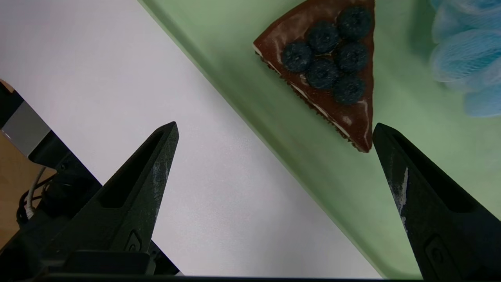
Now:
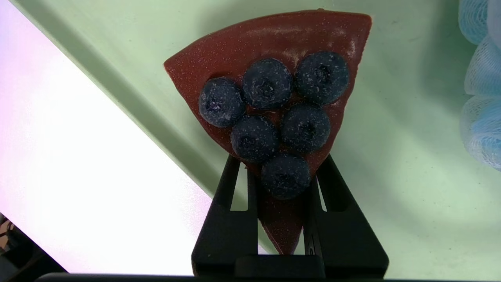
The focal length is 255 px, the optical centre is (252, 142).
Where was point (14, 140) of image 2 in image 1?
[91, 86]
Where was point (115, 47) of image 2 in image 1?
[183, 14]
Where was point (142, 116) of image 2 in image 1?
[198, 66]
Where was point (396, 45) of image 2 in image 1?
[388, 18]
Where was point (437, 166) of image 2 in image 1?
[418, 109]
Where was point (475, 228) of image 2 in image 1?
[446, 159]
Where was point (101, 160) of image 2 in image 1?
[160, 103]
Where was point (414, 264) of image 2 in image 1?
hidden
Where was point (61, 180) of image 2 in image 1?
[124, 119]
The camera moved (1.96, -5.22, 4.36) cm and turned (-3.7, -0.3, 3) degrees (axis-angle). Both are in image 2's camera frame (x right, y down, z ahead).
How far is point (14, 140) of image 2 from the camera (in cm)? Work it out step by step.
Same point in image 1: (91, 86)
Lens distortion: small
Without the rotation = (91, 86) rotated by (3.7, 0.3, -3) degrees = (87, 77)
Disparity in x = 87 - 14 = 73 px
Pixels from centre = 87 - 252 = -165 px
Depth = (focal length * move right - pixels from centre * move ahead) / disparity = (255 * 1.96 - (-165) * 4.36) / 73 = (499.8 - (-719.4)) / 73 = 1219.2 / 73 = 16.7 cm
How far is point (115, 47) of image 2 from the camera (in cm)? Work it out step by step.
Same point in image 1: (183, 14)
Lens distortion: small
Without the rotation = (183, 14) rotated by (3.7, 0.3, -3) degrees = (175, -3)
Disparity in x = 175 - 115 = 60 px
Pixels from centre = 175 - 252 = -77 px
Depth = (focal length * move right - pixels from centre * move ahead) / disparity = (255 * 1.96 - (-77) * 4.36) / 60 = (499.8 - (-335.72)) / 60 = 835.52 / 60 = 13.9 cm
